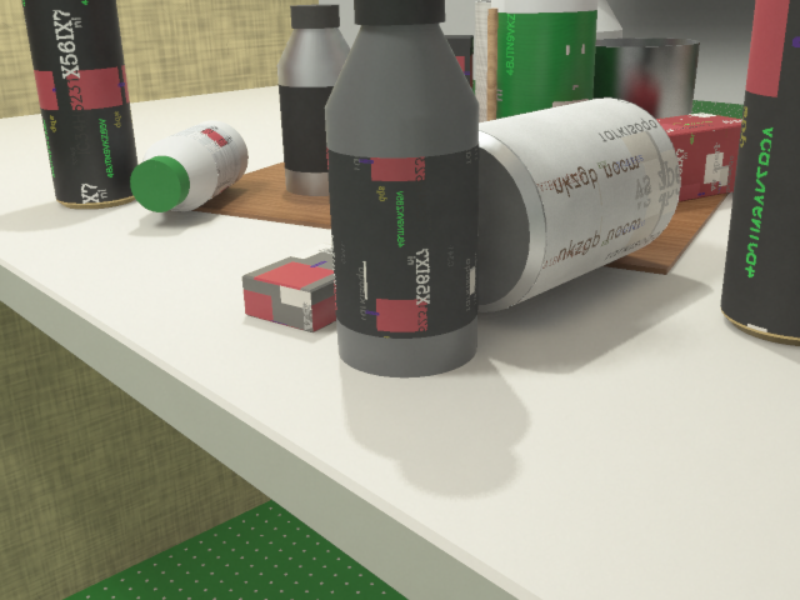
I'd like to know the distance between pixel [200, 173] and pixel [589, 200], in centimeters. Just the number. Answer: 25.2
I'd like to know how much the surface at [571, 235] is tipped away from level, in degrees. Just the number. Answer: 86
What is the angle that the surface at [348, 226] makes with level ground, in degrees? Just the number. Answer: 90
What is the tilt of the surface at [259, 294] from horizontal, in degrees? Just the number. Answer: 90
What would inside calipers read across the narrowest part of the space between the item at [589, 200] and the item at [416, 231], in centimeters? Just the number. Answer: 0.9
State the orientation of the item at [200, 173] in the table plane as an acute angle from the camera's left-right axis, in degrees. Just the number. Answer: 80
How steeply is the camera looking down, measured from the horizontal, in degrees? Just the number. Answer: 21
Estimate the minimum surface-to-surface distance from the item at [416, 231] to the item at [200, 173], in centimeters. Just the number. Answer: 18.4
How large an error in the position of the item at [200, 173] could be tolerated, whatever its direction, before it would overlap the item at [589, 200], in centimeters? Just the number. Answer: 16.9
